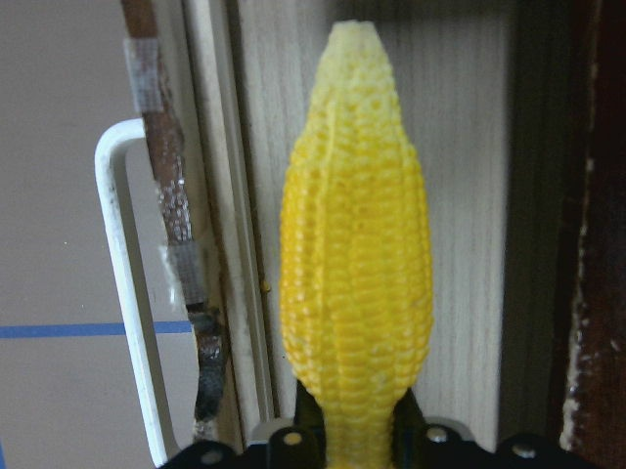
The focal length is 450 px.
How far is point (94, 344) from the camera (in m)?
0.354
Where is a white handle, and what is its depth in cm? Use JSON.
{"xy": [115, 141], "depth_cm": 17.0}
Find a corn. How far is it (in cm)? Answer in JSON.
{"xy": [355, 244], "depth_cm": 11.5}
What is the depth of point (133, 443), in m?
0.377
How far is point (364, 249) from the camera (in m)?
0.115
